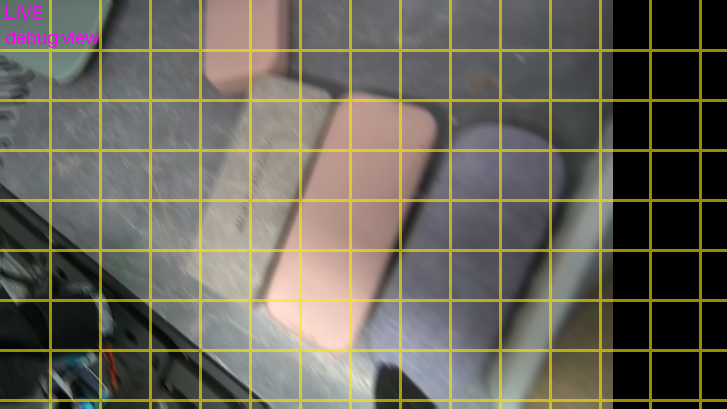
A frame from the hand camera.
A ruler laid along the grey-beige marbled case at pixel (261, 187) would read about 158 millimetres.
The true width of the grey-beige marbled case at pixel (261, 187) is 65 millimetres.
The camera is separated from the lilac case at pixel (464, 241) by 174 millimetres.
